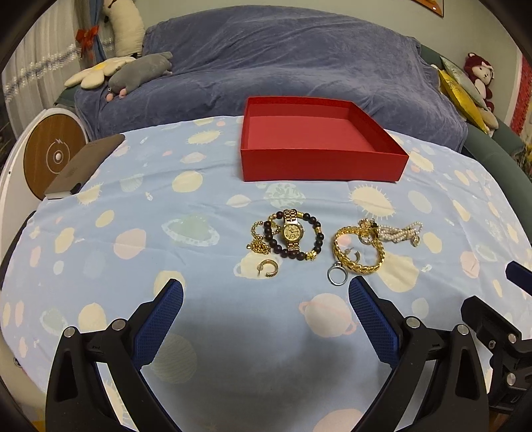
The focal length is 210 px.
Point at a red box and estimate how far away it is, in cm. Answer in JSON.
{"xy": [292, 138], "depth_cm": 34.7}
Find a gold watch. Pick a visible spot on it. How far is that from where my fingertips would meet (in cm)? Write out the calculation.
Where the fingertips would meet: pixel (266, 277), depth ~ 13.1 cm
Gold watch: pixel (292, 230), depth ~ 20.0 cm
Ahead = object depth - fingertip depth = 20.0 - 13.1 = 6.9 cm
Right of the fingertips ~ 2.5 cm
Down from the fingertips ~ -2.8 cm
Distance = sqrt(ahead**2 + right**2 + down**2) = sqrt(6.9**2 + 2.5**2 + (-2.8)**2) = 7.9 cm
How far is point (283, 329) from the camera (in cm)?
15.1
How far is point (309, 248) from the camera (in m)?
0.20
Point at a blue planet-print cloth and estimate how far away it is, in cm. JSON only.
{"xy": [253, 353], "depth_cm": 13.8}
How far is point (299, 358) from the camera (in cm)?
13.5
